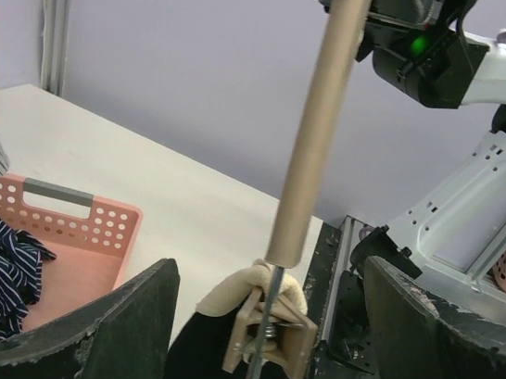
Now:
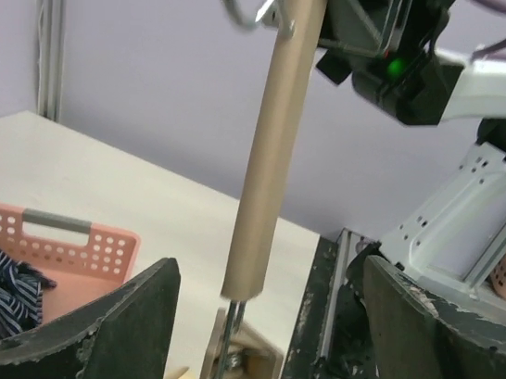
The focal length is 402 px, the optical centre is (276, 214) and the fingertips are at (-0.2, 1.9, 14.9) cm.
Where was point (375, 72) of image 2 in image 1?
[398, 50]
